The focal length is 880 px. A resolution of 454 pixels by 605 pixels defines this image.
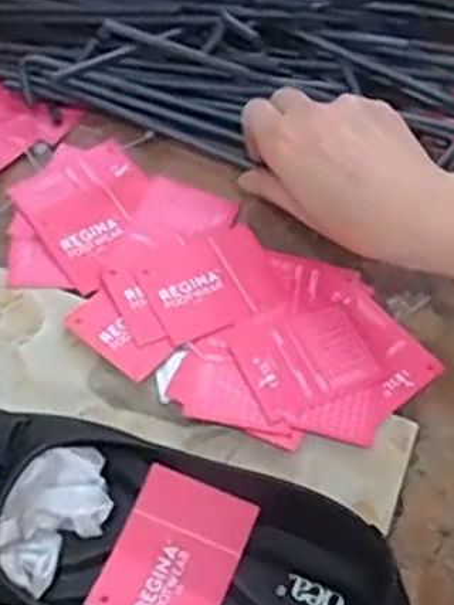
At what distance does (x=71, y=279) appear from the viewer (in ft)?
1.58

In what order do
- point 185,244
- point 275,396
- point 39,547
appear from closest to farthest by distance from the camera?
point 39,547
point 275,396
point 185,244

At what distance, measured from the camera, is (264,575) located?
1.348 feet

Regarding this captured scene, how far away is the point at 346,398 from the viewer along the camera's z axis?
1.501ft

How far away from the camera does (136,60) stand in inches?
21.00

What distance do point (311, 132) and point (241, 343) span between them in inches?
4.62

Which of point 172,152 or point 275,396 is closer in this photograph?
point 275,396

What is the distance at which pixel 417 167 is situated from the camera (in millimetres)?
434

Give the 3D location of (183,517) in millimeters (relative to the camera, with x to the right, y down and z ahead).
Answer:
(-20, 101, 418)

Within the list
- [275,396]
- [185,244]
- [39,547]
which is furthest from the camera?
[185,244]

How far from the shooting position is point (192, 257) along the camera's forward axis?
0.49 m

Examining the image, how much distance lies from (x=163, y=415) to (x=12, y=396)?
3.07 inches

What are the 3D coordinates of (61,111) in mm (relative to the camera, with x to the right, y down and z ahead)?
(-102, -119, 546)

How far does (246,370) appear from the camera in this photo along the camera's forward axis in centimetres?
46.0

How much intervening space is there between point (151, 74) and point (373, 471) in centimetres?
27.0

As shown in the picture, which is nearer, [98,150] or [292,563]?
[292,563]

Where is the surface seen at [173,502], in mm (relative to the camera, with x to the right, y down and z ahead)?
(-25, 95, 422)

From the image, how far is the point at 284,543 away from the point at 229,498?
0.03 metres

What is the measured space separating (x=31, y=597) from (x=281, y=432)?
5.45 inches

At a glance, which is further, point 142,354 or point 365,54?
point 365,54

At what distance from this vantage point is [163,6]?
1.721ft

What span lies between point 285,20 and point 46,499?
31.0 centimetres

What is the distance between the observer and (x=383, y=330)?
48.4 cm
